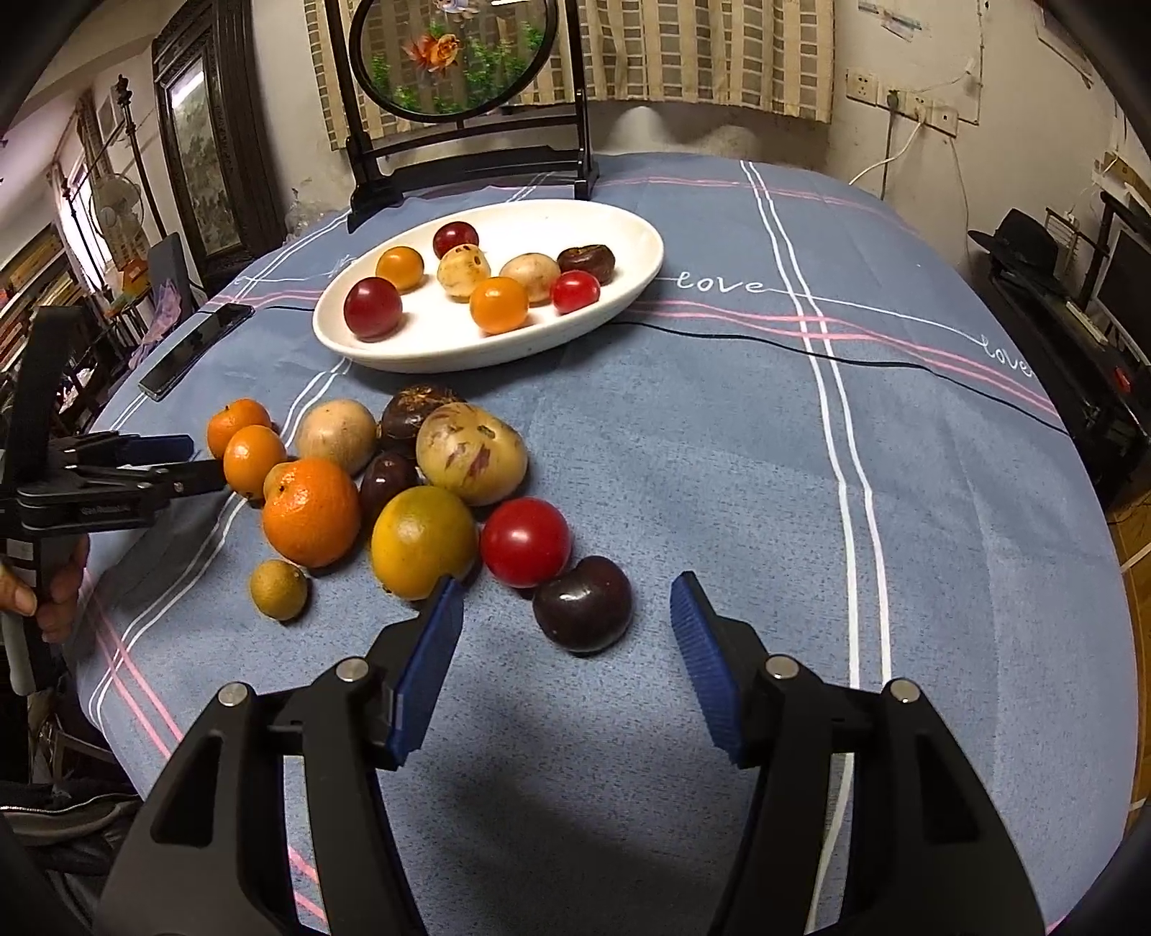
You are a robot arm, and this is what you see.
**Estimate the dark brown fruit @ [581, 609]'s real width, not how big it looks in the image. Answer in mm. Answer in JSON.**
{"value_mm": 31}

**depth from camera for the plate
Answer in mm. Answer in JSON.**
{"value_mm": 353}

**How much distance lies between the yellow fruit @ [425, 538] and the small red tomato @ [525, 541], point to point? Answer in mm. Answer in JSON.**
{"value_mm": 34}

